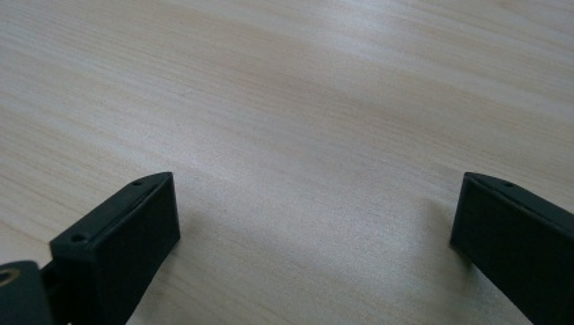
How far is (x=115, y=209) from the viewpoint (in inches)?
2.50

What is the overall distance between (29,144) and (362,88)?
13.5 cm

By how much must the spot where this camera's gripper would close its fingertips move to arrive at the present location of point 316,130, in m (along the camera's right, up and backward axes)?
(0.003, 0.019, -0.003)

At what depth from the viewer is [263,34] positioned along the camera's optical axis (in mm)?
138

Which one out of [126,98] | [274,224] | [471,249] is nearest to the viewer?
[471,249]

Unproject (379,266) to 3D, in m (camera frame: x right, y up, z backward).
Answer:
(0.030, -0.033, -0.094)

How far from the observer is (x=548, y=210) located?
6.3 cm

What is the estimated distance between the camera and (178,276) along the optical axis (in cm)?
9.4

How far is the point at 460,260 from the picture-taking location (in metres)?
0.09

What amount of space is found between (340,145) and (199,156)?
5.4cm

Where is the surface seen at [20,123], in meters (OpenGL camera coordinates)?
(-0.107, 0.016, -0.118)

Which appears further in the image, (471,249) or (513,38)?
(513,38)

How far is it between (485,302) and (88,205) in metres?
0.13

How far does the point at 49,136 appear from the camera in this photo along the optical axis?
0.12 metres

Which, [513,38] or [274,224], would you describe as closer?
[274,224]

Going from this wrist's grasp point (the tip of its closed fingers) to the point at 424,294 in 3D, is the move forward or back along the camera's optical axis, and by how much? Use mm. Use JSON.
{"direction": "back", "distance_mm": 22}

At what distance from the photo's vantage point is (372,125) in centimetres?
11.6

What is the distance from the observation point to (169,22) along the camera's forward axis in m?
0.14

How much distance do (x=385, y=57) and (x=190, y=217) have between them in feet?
0.35

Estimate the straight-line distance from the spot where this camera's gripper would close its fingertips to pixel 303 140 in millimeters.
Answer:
15

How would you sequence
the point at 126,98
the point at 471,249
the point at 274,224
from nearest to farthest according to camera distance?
the point at 471,249, the point at 274,224, the point at 126,98

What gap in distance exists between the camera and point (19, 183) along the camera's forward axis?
0.352 feet

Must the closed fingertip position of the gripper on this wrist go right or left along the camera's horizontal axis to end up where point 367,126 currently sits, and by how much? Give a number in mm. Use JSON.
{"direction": "right", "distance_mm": 23}

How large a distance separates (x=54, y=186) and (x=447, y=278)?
13.9 centimetres

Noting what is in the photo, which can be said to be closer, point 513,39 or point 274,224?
point 274,224

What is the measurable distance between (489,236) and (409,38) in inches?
3.91

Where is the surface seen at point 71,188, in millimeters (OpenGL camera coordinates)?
(-78, -10, -106)
